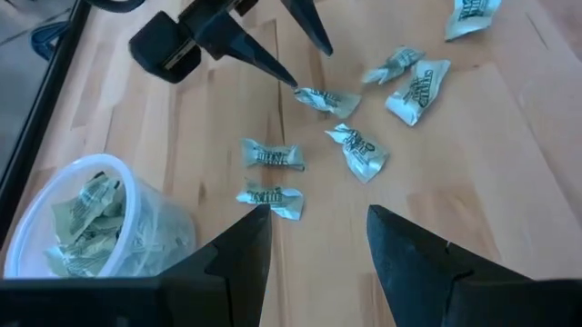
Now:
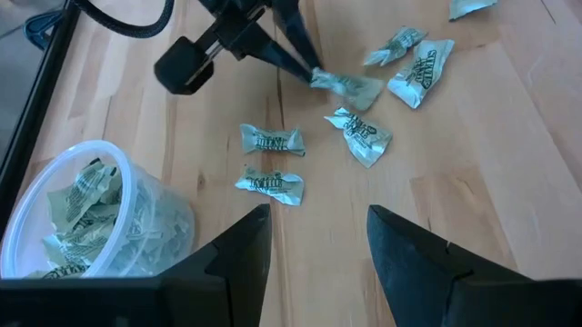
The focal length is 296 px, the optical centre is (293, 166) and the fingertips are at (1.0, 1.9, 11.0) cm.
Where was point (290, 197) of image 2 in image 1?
[290, 212]
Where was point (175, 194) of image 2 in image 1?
[176, 206]
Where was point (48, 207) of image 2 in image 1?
[52, 219]
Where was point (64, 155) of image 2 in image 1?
[69, 168]
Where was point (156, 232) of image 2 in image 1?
[158, 244]
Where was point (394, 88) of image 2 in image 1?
[392, 106]
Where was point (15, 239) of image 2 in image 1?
[18, 250]
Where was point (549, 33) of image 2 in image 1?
[541, 57]
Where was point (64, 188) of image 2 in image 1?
[68, 200]
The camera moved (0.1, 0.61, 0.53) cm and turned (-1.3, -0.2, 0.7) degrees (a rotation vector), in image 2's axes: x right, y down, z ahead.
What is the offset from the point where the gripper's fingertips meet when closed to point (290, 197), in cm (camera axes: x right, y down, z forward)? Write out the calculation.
In image 1: (290, 212)
Lens distortion: small
Corrected for the turn = (290, 212) rotated by (1.3, 0.2, -0.7) degrees = (292, 205)
Disparity in y = 205 - 197 = 8 px, too small to triangulate
Estimated depth ≈ 22.2 cm
Right of the camera = (x - centre x) · depth / focal length = (290 - 293) · 22.2 / 296 = -0.2 cm
Down from the camera = (y - centre y) · depth / focal length = (197 - 166) · 22.2 / 296 = 2.3 cm
From the fingertips = (right, down, depth) - fingertips = (-0.2, 2.3, 22.2) - (1.0, 1.9, 11.0) = (-1.2, 0.4, 11.2) cm
Between the fingers? no
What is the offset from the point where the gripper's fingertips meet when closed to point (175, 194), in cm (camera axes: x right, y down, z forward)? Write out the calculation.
In image 1: (176, 206)
Lens distortion: small
Corrected for the turn = (176, 206) rotated by (1.3, 0.2, -0.7) degrees = (178, 201)
Disparity in y = 201 - 194 = 7 px, too small to triangulate
Estimated depth ≈ 23.5 cm
Right of the camera ≈ -9.5 cm
Down from the camera ≈ 2.3 cm
From the fingertips = (right, down, depth) - fingertips = (-9.5, 2.3, 23.5) - (1.0, 1.9, 11.0) = (-10.5, 0.4, 12.5) cm
Between the fingers? no
